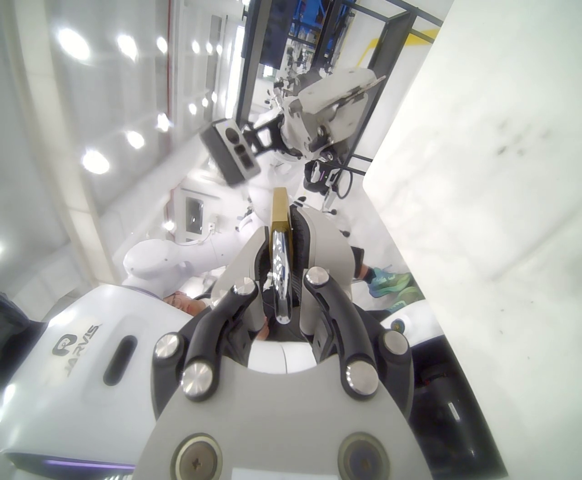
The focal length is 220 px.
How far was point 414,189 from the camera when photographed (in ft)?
1.252

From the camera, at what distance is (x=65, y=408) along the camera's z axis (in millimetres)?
240

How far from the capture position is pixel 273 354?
0.421 meters

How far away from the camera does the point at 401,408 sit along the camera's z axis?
57mm

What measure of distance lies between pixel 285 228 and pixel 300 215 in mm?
13

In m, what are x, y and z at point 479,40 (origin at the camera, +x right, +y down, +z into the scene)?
(0.290, -0.284, 0.288)

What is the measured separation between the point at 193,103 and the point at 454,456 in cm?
606.9

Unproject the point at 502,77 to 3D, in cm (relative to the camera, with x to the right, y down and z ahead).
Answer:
(27.6, -19.5, 24.7)

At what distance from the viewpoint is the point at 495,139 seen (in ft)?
0.814

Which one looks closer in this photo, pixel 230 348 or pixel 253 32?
pixel 230 348

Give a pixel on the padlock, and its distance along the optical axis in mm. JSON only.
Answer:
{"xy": [278, 213], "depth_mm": 118}

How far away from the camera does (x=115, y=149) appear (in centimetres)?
339.2

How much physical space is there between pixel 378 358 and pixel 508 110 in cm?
34.4

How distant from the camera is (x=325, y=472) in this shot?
0.042 metres

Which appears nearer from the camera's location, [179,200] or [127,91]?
[127,91]

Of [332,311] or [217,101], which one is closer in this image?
[332,311]

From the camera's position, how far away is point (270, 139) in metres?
0.284

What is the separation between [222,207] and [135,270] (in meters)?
4.990
